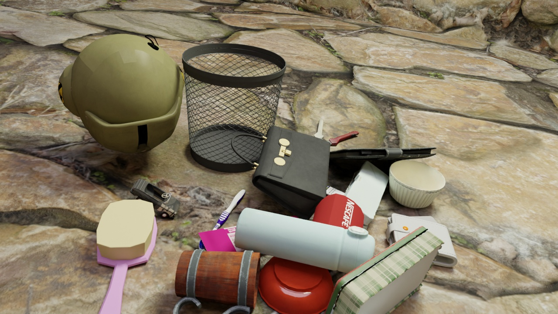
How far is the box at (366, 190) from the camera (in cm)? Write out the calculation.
Edge pixels: (368, 161), (365, 226)
Real size across the view ≈ 13.3 cm
Size in pixels = √((368 − 365)² + (226 − 161)²) = 65 px
Focal length ≈ 400 px
Distance = focal length × real size ÷ size in pixels = 400 × 13.3 ÷ 65 = 81.8 cm
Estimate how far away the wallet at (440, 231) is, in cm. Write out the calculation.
Edge pixels: (387, 224), (456, 255)
Real size across the view ≈ 14.0 cm
Size in pixels = √((456 − 387)² + (255 − 224)²) = 76 px
Distance = focal length × real size ÷ size in pixels = 400 × 14.0 ÷ 76 = 73.7 cm
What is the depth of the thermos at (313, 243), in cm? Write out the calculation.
Edge pixels: (235, 229), (373, 253)
Real size across the view ≈ 21.5 cm
Size in pixels = √((373 − 235)² + (253 − 229)²) = 140 px
Distance = focal length × real size ÷ size in pixels = 400 × 21.5 ÷ 140 = 61.4 cm
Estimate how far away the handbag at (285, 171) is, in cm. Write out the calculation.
Edge pixels: (318, 137), (294, 214)
Real size across the view ≈ 16.1 cm
Size in pixels = √((318 − 294)² + (214 − 137)²) = 81 px
Distance = focal length × real size ÷ size in pixels = 400 × 16.1 ÷ 81 = 79.5 cm
